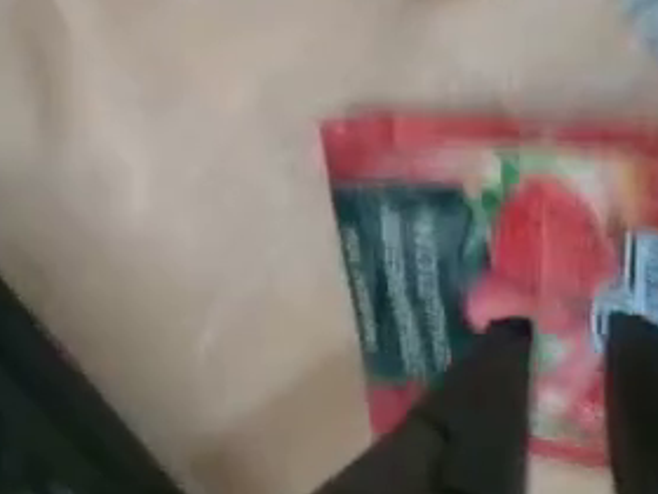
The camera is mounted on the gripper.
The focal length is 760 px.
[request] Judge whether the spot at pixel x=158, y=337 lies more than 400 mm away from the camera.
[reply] no
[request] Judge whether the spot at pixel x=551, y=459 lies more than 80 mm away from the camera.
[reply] yes
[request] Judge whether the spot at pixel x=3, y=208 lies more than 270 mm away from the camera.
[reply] no
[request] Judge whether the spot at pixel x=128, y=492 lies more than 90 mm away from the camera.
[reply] yes
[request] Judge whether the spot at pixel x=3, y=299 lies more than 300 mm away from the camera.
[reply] no
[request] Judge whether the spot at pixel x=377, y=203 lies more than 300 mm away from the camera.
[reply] no
